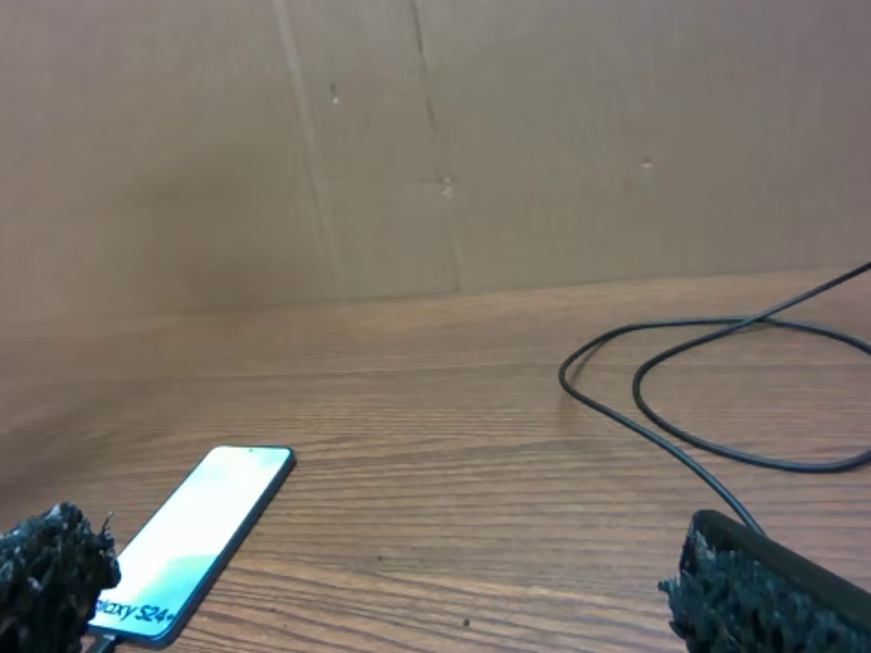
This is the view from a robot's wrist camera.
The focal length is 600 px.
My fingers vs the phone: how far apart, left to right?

13.5 centimeters left.

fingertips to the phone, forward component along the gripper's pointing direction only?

Roughly 19.4 centimeters.

